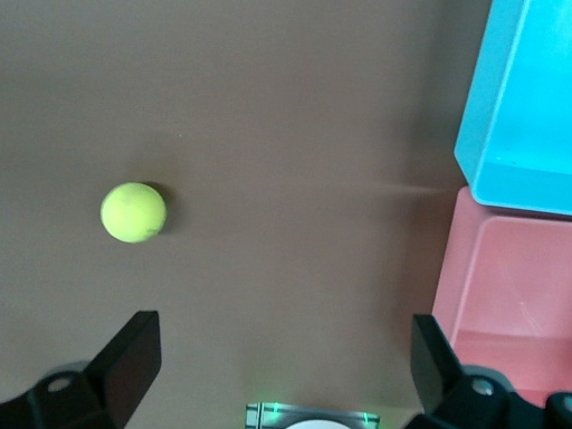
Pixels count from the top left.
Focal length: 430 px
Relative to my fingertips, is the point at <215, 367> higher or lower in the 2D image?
lower

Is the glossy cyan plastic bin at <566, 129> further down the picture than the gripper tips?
no

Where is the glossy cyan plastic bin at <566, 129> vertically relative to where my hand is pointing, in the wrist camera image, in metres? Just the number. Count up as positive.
+0.065

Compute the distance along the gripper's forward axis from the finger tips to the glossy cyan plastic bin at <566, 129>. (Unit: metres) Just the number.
0.321

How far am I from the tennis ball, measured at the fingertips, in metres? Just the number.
0.353

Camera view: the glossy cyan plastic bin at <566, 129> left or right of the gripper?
right

